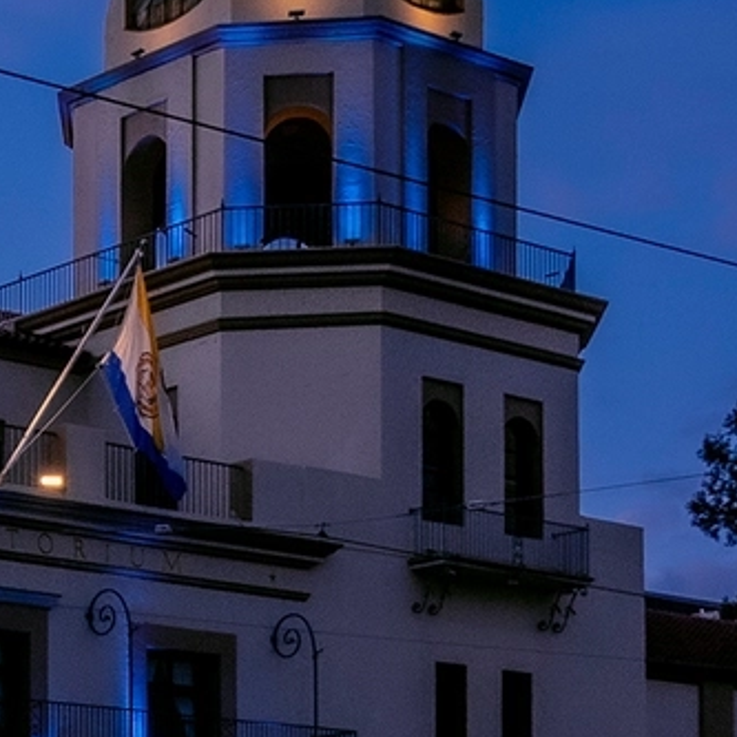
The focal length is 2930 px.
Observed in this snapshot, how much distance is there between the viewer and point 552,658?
153 feet

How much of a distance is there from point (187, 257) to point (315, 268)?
208 centimetres

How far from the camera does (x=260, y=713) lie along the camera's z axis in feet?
140

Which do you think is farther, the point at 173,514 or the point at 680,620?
the point at 680,620

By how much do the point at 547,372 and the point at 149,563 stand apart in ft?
29.6

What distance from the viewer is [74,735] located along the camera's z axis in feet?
132

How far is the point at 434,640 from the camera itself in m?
44.9

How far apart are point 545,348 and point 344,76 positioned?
5560mm

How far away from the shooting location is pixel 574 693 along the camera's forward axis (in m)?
46.9

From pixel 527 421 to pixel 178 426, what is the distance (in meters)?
5.84

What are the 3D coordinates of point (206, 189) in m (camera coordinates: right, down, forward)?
(-2.53, -2.81, 46.09)

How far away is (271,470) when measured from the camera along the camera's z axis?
4309cm

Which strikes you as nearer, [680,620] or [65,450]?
[65,450]

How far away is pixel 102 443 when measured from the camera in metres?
42.8

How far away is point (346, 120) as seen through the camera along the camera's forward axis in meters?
46.0

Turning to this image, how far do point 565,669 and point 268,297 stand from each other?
25.3 ft

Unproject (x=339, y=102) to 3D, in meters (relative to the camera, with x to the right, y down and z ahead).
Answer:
(-0.45, -4.14, 46.00)

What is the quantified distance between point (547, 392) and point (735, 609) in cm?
3083

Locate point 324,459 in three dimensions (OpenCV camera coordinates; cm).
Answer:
(-68, 139, 4495)

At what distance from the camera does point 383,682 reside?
44137 mm
